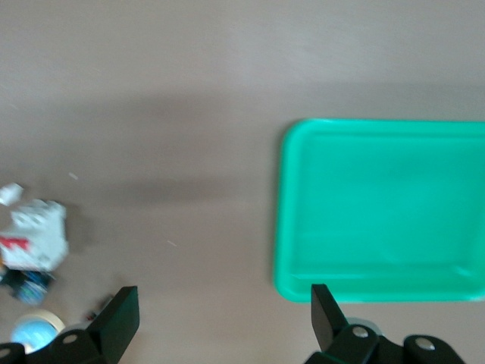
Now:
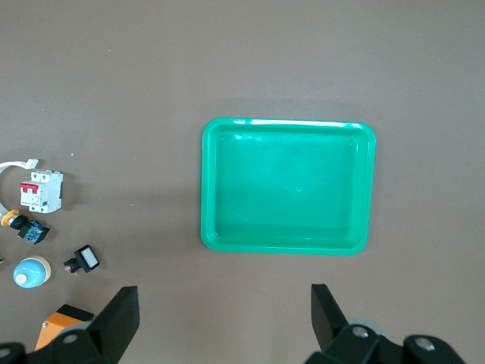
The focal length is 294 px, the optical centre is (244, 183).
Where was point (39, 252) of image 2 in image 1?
[44, 306]
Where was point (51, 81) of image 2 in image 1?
[18, 55]
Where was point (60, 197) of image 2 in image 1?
[65, 239]
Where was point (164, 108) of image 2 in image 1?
[218, 100]
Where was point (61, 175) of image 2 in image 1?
[62, 209]
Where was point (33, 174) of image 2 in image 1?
[18, 215]
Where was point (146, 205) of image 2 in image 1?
[193, 243]
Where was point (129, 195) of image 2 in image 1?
[167, 230]
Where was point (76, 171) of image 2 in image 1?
[83, 199]
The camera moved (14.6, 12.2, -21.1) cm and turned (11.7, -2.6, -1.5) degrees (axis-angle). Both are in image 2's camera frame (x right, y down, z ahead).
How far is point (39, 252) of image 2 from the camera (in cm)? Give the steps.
Same point in image 1: (44, 306)
Lens distortion: small
Without the rotation = (44, 306) rotated by (-11.7, 2.6, 1.5) degrees = (38, 373)
Parallax in y = 373 − 252 = 121 px
Pixels from centre = 373 − 183 = 190 px
Depth = (focal length × move down − pixels from centre × move ahead) / parallax = (294 × 12.2 − 190 × (-21.1)) / 121 = (3586.8 − (-4009)) / 121 = 7595.8 / 121 = 62.8 cm
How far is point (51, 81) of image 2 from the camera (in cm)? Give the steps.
Same point in image 1: (18, 55)
Lens distortion: small
Without the rotation = (18, 55) rotated by (-11.7, 2.6, 1.5) degrees = (54, 119)
Parallax in y = 119 − 81 = 38 px
Pixels from centre = 119 − 183 = -64 px
Depth = (focal length × move down − pixels from centre × move ahead) / parallax = (294 × 12.2 − (-64) × (-21.1)) / 38 = (3586.8 − 1350.4) / 38 = 2236.4 / 38 = 58.9 cm
